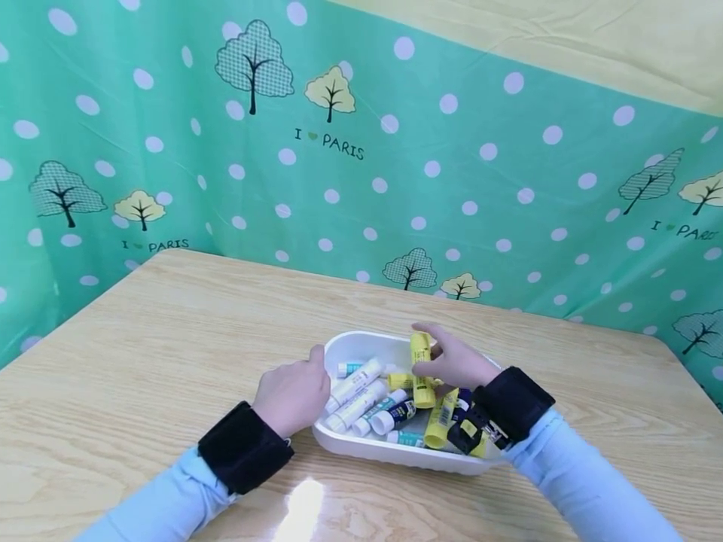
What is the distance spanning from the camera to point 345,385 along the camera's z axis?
1.438ft

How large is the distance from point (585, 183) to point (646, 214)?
0.150 m

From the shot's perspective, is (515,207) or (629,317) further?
(629,317)

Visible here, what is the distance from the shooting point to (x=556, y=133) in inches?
18.62

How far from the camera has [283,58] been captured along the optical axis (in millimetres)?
500

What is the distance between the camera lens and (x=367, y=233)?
2.051 ft

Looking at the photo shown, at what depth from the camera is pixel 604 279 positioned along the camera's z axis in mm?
605

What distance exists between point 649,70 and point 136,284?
79.6cm

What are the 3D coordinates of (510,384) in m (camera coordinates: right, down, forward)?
(0.136, 0.115, 0.308)

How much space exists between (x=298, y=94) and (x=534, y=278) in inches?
20.47

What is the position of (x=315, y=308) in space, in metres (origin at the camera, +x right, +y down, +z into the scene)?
(-0.076, 0.070, 0.603)

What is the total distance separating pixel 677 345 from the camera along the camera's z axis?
63.9 cm

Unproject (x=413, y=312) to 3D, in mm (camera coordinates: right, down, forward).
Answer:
(95, 82, 624)

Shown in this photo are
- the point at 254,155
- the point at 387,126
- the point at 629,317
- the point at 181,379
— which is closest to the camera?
the point at 181,379

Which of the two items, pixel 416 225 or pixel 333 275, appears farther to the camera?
pixel 333 275

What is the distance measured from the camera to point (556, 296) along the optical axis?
64.7 cm

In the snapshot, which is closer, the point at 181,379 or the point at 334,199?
the point at 181,379

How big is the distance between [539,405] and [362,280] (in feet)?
1.417

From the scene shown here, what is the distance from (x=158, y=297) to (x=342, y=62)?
473 mm

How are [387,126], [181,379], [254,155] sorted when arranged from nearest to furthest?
[181,379] < [387,126] < [254,155]

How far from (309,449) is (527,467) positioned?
0.234 m

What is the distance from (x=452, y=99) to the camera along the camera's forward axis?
48.6 cm

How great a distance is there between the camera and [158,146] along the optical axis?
23.71 inches
